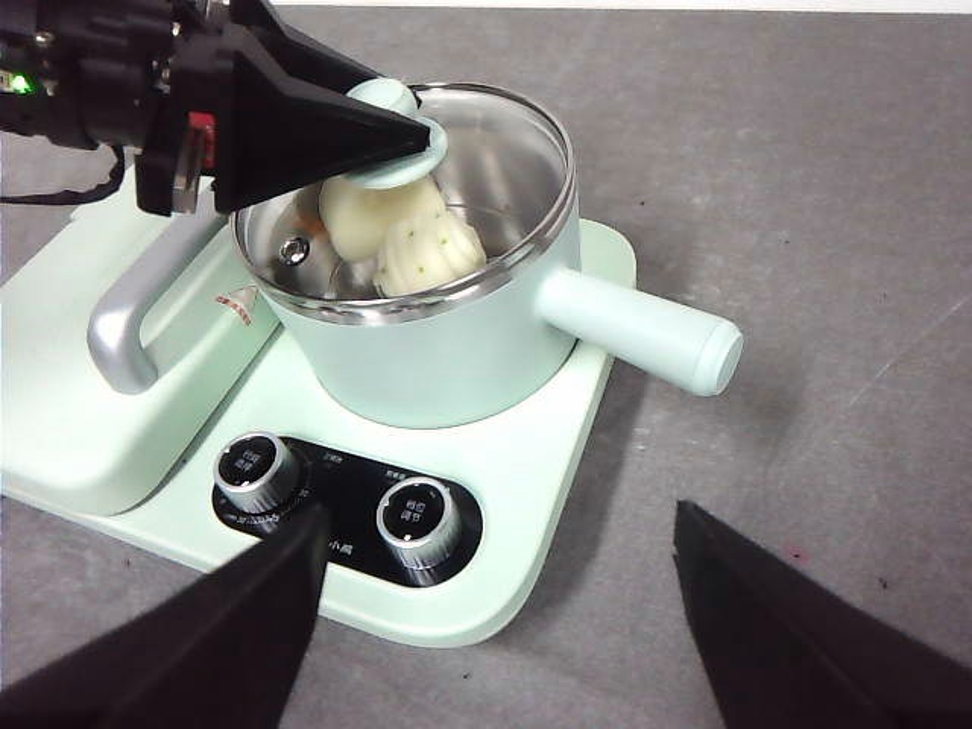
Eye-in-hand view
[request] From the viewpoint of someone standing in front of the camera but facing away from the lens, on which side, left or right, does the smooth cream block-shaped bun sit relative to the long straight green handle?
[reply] left
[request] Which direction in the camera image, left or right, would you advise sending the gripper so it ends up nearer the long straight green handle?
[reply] right
